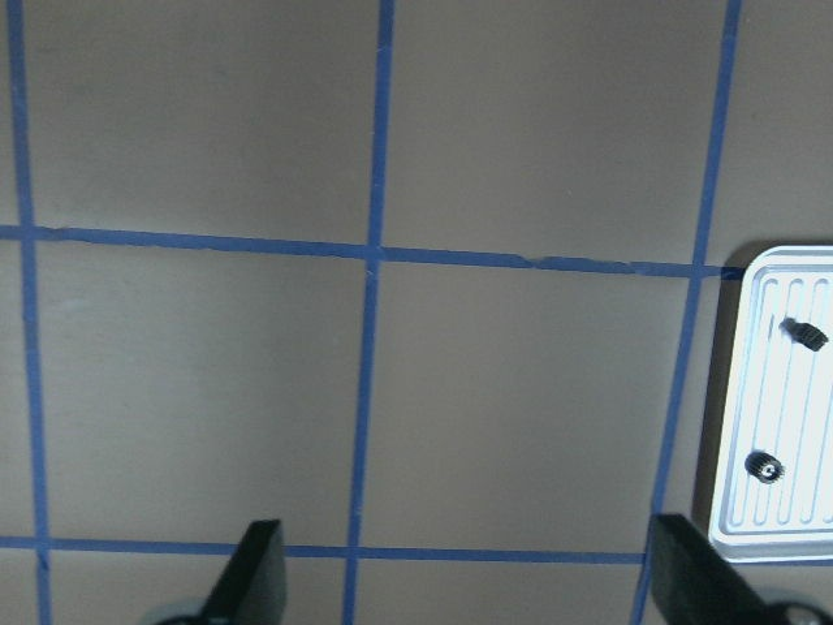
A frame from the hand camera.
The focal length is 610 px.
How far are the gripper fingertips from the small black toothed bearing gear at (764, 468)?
41 cm.

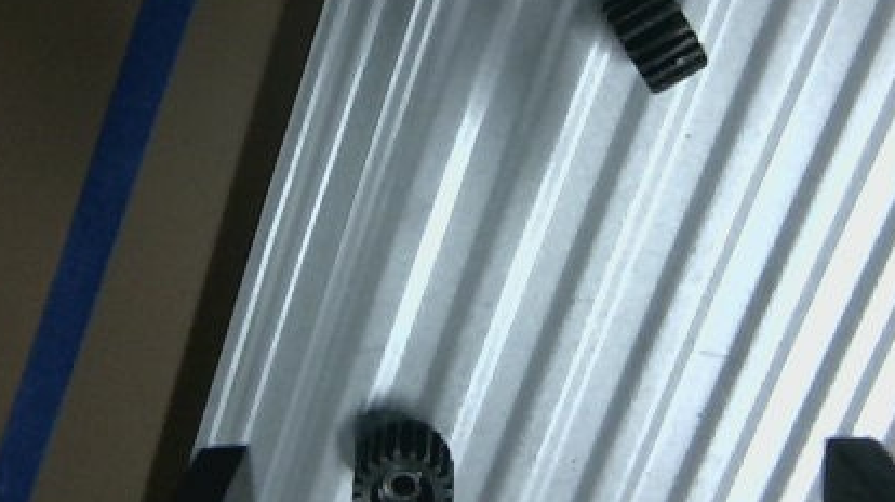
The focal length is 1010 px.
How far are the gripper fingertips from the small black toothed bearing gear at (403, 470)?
6 cm.

